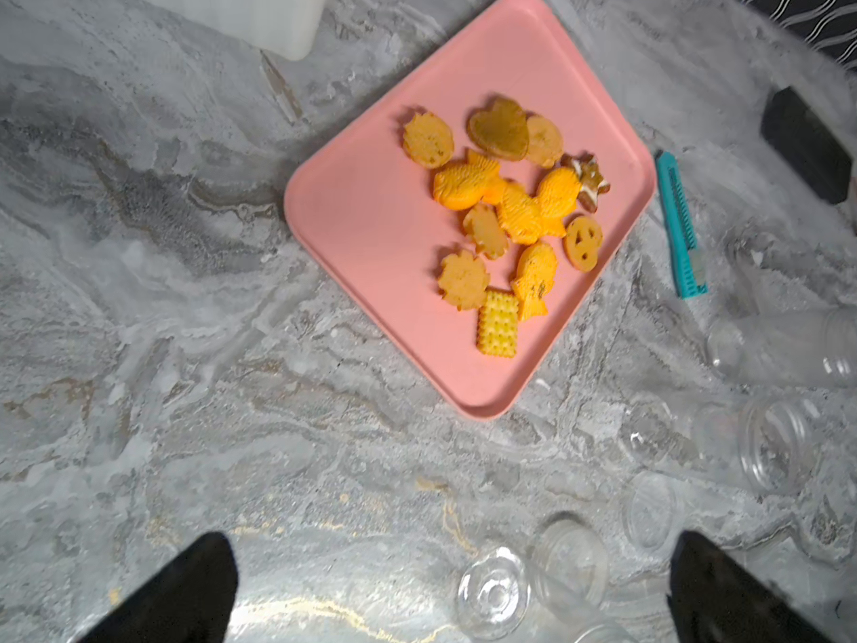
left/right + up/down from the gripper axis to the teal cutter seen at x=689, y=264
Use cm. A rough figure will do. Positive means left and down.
(-23, 8)
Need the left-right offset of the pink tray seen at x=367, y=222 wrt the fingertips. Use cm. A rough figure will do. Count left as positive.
6
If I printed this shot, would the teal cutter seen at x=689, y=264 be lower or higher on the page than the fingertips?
higher
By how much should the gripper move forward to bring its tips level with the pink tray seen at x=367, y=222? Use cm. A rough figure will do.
25
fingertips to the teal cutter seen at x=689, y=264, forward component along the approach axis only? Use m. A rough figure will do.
0.36
